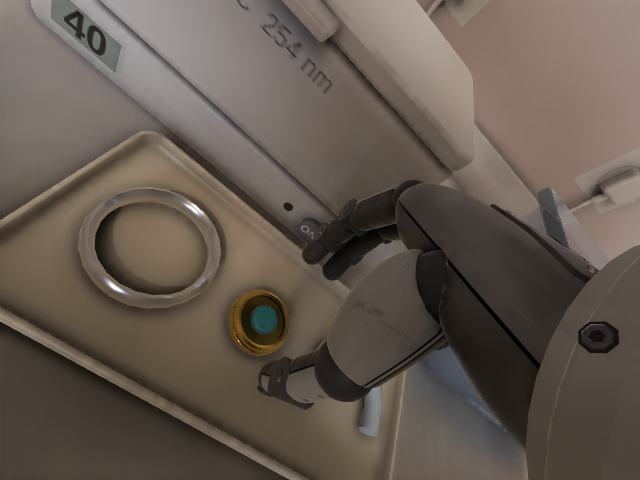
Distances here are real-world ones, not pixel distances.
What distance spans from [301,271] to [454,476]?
19.5cm

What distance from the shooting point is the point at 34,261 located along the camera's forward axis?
0.138 metres

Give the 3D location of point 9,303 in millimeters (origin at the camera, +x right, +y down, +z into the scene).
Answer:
(-124, 25, 127)

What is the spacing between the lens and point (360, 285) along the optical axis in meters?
0.085

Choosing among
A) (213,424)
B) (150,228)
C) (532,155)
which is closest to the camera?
(213,424)

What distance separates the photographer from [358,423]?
0.206 metres

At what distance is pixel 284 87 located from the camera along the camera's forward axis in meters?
0.166

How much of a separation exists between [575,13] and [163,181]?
1.455 ft

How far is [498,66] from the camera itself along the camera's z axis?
39.1 centimetres

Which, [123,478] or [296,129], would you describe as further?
[296,129]

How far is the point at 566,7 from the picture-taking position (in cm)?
33.8

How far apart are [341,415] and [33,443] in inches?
5.86

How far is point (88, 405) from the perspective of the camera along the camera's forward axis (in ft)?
0.433

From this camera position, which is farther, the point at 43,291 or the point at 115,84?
the point at 115,84

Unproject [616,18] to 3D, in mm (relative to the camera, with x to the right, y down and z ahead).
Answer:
(308, -230, 332)

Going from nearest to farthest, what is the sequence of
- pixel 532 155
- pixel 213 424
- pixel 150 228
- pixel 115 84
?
1. pixel 213 424
2. pixel 150 228
3. pixel 115 84
4. pixel 532 155

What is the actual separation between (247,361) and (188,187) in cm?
11.0

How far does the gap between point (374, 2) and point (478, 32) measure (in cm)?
28.3

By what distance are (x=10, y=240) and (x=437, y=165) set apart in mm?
200

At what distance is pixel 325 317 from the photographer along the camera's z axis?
0.225 metres

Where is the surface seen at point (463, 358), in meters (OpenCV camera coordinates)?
(0.028, 0.023, 0.062)

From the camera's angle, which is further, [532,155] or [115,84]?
[532,155]

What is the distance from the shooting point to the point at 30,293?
13.3cm
